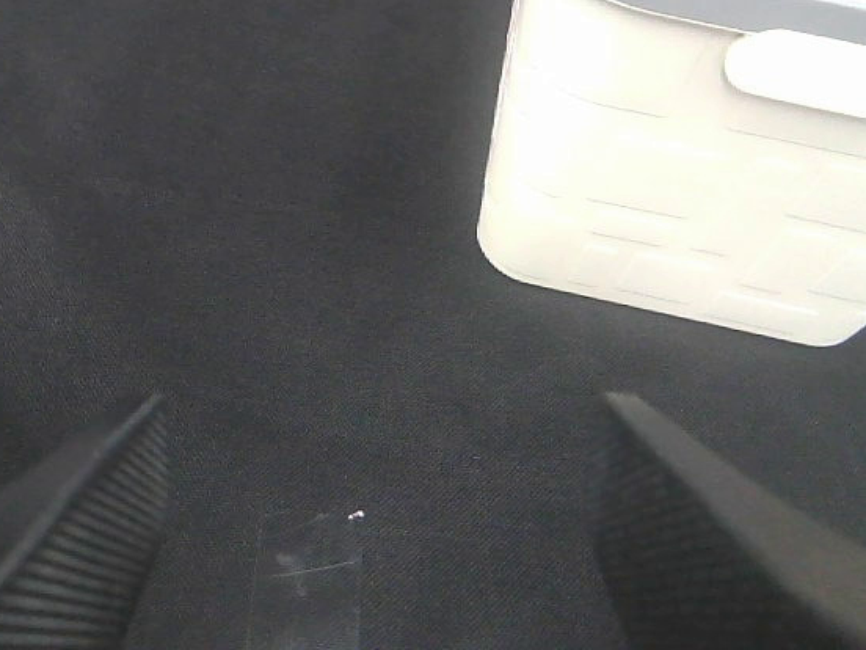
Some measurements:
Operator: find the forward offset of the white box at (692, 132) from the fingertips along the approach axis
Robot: About 0.217 m.
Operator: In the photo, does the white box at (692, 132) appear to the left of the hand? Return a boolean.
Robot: False
